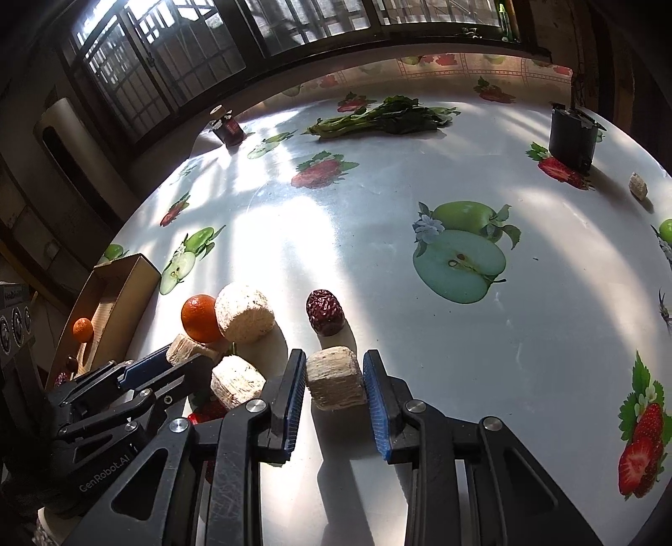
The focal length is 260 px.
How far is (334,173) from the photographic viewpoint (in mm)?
245

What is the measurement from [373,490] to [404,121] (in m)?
0.342

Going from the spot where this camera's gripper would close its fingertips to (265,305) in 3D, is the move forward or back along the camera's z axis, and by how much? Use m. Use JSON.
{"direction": "forward", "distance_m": 0.019}

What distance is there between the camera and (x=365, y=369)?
11.5 cm

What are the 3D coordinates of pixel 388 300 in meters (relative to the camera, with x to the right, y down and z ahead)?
(0.032, 0.006, 0.145)

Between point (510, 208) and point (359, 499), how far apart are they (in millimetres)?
211

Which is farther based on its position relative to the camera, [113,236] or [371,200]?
[113,236]

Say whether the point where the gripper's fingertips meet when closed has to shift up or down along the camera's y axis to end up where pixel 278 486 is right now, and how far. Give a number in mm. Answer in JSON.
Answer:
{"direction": "down", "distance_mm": 64}

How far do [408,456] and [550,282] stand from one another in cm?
13.1

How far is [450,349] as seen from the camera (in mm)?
118

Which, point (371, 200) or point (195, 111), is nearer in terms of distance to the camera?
point (371, 200)

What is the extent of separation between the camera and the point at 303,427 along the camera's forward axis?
0.389 ft

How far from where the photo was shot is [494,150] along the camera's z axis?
0.199m

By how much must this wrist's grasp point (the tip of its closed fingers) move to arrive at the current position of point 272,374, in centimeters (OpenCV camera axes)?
(-3.6, 1.2, 1.2)

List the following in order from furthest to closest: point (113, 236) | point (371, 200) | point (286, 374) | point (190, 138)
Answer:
point (113, 236)
point (190, 138)
point (371, 200)
point (286, 374)

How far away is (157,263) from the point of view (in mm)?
273

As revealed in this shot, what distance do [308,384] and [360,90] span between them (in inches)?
20.68

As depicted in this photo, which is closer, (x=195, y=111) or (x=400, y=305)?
(x=400, y=305)

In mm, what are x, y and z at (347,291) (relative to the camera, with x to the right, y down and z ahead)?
(10, 1, 157)

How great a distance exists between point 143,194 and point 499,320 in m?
2.312

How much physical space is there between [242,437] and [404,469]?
0.076 metres

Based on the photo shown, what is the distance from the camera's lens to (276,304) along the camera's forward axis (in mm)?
169

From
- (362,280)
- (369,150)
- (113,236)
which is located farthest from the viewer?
(113,236)

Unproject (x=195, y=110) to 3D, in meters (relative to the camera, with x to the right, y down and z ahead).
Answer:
(-0.751, -0.992, 1.019)

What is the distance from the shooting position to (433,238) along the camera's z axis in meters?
0.160

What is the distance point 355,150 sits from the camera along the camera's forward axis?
0.264 metres

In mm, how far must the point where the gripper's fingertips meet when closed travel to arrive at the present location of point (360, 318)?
30
